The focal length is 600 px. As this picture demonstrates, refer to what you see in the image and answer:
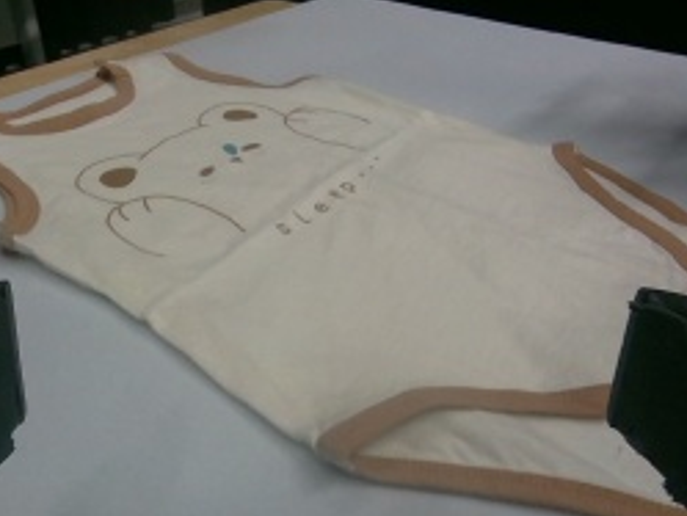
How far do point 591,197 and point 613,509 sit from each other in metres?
0.20

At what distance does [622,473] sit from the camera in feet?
0.67

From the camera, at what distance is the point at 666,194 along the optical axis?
0.36 meters

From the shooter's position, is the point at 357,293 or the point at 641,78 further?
the point at 641,78

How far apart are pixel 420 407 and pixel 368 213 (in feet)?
0.43

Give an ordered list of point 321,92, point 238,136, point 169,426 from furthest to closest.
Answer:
point 321,92 > point 238,136 > point 169,426

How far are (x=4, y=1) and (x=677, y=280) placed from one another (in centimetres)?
201.1

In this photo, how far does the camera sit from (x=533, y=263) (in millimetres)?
296

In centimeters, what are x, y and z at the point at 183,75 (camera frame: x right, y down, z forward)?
(-12.7, -14.4, 46.7)

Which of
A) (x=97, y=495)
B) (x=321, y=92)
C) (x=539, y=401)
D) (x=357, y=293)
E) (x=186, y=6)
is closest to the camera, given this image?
(x=97, y=495)

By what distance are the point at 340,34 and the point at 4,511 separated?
1.679ft

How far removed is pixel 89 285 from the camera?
25.3cm

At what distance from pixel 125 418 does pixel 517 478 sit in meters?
0.13

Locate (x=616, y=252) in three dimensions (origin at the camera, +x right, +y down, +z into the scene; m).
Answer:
(0.130, -0.002, 0.309)

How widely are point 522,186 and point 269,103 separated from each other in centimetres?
18.6

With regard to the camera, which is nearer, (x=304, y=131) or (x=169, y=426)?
(x=169, y=426)

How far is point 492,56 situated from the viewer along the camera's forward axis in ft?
1.79

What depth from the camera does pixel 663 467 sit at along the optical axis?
83mm

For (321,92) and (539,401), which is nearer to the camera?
(539,401)

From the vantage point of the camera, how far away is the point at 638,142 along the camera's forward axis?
42.0cm

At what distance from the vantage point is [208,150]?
369mm

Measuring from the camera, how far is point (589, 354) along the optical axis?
0.25 metres

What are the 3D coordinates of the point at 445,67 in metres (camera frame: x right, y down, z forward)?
(0.081, -0.156, 0.515)
